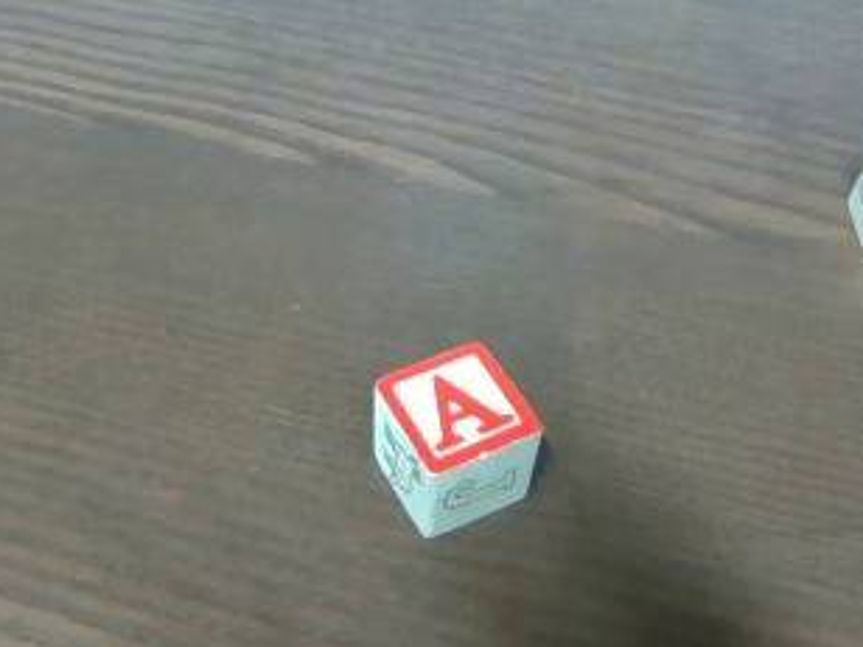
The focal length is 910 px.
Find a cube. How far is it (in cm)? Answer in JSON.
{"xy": [455, 424], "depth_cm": 20.7}
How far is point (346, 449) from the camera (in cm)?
23.8
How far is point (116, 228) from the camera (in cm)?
27.7
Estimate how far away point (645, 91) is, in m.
0.335
